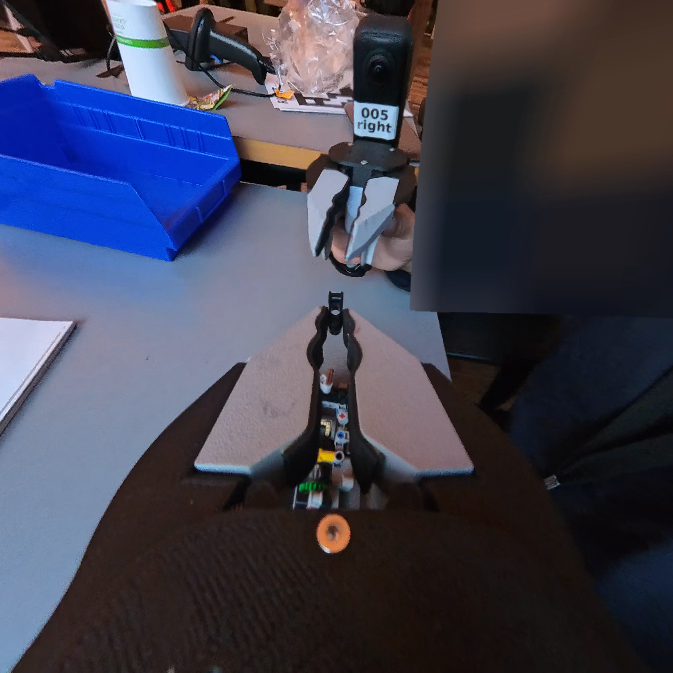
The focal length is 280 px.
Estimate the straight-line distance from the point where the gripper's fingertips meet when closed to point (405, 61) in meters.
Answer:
0.206

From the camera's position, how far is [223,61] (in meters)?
0.641

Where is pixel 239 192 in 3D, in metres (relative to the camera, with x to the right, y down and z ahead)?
(-0.162, -0.241, 0.472)

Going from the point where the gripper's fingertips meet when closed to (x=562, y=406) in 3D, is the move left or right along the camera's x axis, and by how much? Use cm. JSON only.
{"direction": "right", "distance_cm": 20.1}

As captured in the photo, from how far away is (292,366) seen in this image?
9.4cm

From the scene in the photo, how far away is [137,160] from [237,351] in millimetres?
405

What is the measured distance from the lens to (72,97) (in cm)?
40.5

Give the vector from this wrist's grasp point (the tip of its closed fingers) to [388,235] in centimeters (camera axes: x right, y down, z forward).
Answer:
(5.0, -8.3, 12.2)

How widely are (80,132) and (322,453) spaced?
1.965 ft

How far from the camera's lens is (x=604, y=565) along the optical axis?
0.593 ft

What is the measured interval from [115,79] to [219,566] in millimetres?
791

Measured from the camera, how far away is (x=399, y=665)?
0.122ft

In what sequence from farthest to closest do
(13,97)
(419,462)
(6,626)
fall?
(13,97) → (6,626) → (419,462)

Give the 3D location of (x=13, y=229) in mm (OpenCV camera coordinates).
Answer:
(-404, -133, 353)

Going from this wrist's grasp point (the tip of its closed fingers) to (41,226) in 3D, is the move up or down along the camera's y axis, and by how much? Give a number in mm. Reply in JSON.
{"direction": "up", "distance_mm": 118}

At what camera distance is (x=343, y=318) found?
0.132 meters

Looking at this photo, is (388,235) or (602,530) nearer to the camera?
(602,530)

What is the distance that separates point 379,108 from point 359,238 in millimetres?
139

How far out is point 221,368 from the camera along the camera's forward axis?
278 mm

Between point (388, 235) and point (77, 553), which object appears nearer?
point (77, 553)

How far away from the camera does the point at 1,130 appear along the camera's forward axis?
1.219 ft

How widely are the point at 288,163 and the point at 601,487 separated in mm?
544

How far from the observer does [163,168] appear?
0.457m

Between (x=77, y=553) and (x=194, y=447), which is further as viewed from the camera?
(x=77, y=553)

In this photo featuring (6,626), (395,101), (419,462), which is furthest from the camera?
(395,101)

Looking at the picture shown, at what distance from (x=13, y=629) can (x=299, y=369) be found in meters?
0.244

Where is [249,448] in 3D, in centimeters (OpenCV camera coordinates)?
(-2.1, 2.7, 6.8)
